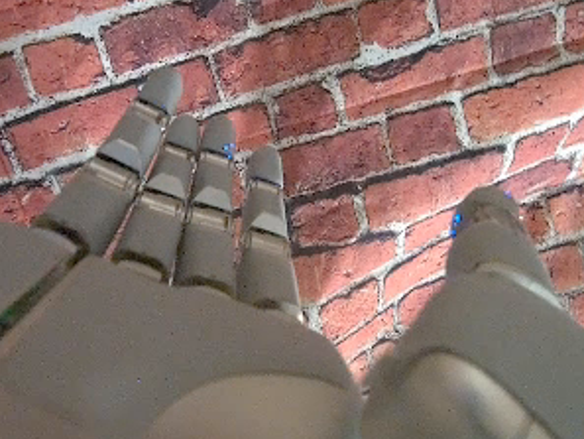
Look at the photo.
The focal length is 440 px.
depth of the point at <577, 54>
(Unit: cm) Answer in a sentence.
The distance between the lens and the point at <577, 54> is 58.4 cm.
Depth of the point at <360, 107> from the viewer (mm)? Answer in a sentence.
From where the picture was taken, the point at <360, 107> is about 566 mm away.
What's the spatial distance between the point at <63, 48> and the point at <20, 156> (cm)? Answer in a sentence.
The point at <63, 48> and the point at <20, 156> are 13.8 cm apart.
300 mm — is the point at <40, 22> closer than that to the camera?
No
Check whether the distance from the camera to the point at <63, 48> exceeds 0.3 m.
Yes
